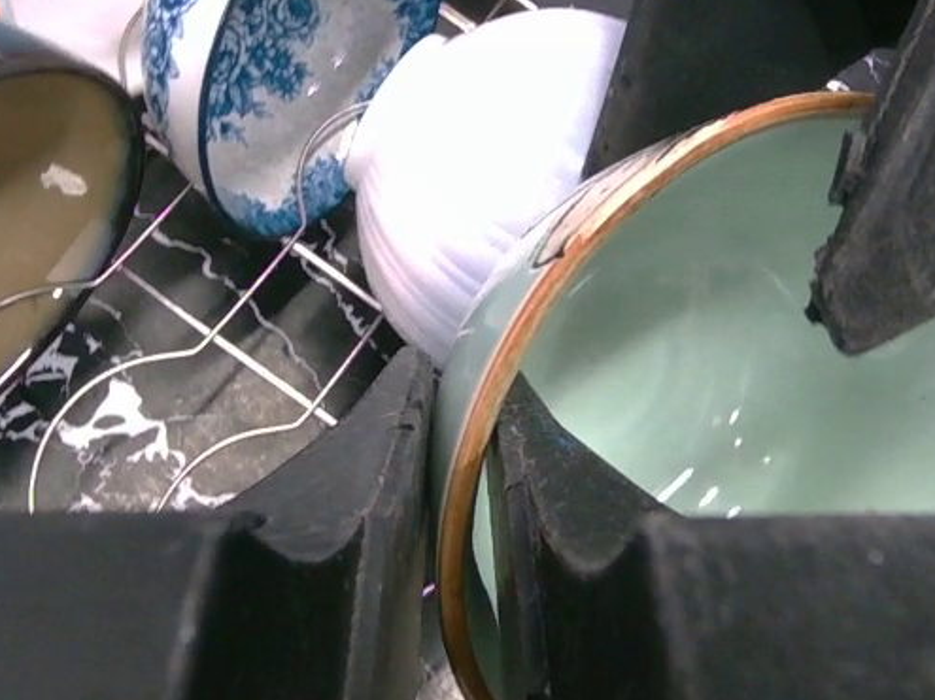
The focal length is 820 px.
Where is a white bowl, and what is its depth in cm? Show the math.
Position in the image: (473, 136)
Edge pixels: (370, 281), (573, 10)
Size in pixels = sqrt((573 - 370)^2 + (281 - 10)^2) = 339 px
Physical size: about 9.2 cm
Depth = focal length * physical size / size in pixels = 820 * 9.2 / 339 = 22.3 cm
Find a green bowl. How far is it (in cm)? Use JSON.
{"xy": [639, 306], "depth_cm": 16.9}
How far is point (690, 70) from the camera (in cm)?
17.9
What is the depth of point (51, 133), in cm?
20.6
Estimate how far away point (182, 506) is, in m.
0.274
